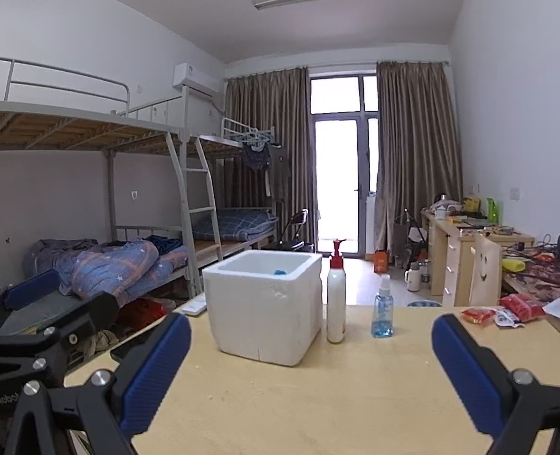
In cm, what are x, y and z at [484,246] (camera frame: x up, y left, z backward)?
(-7.4, -81.4, -95.9)

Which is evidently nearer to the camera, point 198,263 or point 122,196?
point 198,263

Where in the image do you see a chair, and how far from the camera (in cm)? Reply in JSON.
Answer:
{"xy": [486, 276], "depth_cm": 92.3}

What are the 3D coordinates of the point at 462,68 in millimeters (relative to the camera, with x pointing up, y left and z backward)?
(1922, -2100, -2563)

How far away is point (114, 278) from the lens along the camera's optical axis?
1.337 meters

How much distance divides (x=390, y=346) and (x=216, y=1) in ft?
11.335

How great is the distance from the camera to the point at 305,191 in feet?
12.849

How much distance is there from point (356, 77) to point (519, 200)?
2.903 metres

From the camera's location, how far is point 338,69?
361.0 cm

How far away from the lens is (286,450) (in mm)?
267

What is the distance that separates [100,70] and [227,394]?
2.975 meters

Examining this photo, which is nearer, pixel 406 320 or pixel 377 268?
pixel 406 320

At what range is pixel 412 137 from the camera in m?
3.330

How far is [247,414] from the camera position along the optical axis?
0.336 m

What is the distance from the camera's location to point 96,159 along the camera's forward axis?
89.43 inches

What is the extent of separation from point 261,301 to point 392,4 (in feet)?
11.320

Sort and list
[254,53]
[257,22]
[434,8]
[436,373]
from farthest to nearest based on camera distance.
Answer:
[254,53], [257,22], [434,8], [436,373]

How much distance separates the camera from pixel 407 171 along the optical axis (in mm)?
3389
